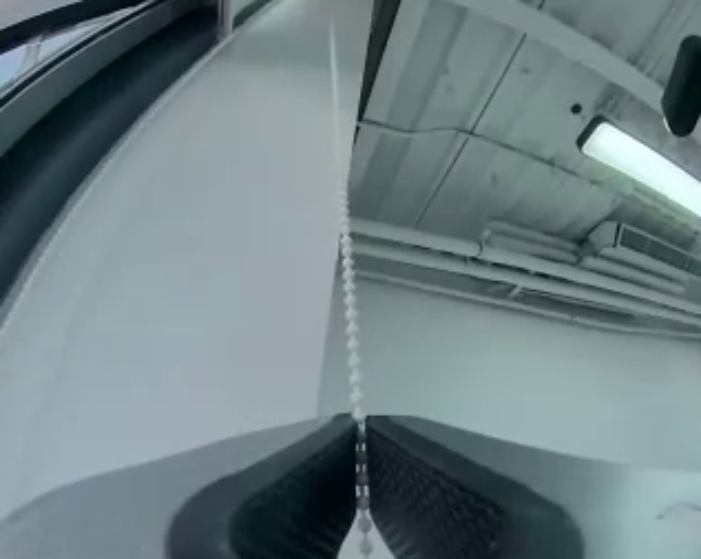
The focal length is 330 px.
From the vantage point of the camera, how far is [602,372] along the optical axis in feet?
6.814

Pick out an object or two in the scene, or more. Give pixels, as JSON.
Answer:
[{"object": "bead chain", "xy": [346, 252]}]

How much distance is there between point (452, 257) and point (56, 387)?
1.857m

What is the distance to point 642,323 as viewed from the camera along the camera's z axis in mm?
2277

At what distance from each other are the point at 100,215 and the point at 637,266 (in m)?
2.725

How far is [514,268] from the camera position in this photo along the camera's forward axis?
1.896 metres

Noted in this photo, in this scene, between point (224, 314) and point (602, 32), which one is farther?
point (602, 32)

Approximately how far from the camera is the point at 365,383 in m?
1.667

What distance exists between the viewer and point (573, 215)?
6.016 feet

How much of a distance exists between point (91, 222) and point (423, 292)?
1938 millimetres

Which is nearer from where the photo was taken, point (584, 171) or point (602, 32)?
point (602, 32)

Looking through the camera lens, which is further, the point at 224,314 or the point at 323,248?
the point at 323,248

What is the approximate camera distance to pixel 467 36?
1.118 metres

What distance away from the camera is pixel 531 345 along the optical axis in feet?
6.699

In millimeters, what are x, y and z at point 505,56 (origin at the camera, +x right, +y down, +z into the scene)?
(658, -934, 1164)

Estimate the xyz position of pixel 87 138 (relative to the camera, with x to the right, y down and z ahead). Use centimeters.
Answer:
(-22.0, -11.6, 22.1)

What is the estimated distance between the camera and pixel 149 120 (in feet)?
0.933

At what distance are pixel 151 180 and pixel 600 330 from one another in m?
2.972
